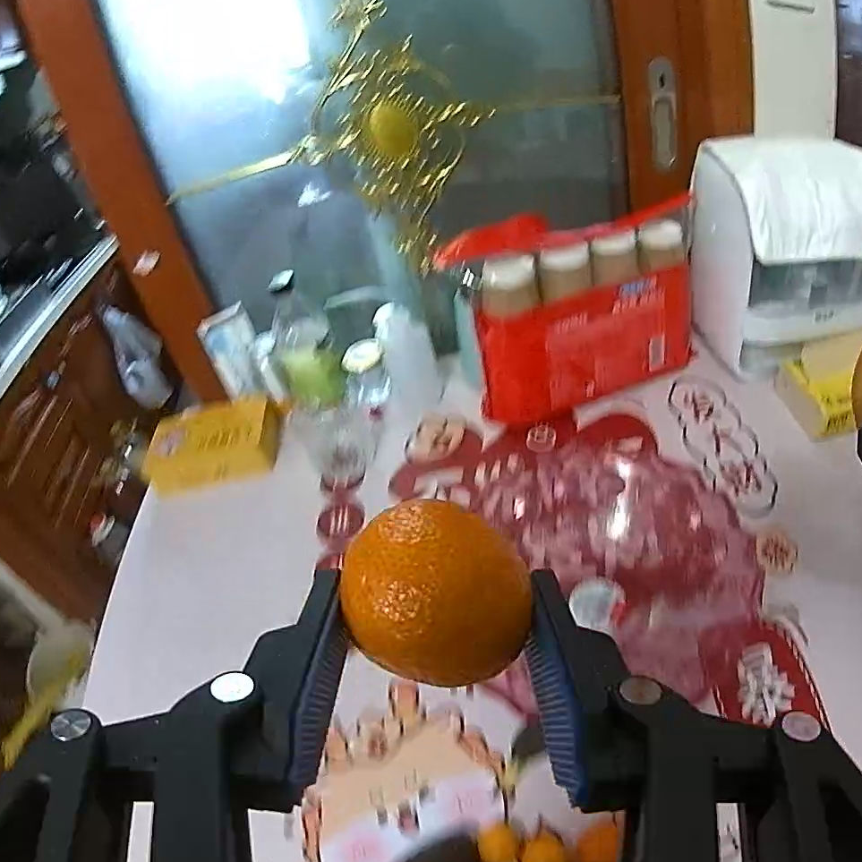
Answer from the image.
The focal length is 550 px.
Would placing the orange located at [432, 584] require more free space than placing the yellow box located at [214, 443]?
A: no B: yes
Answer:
A
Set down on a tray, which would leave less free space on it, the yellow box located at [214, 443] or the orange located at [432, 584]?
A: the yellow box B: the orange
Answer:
A
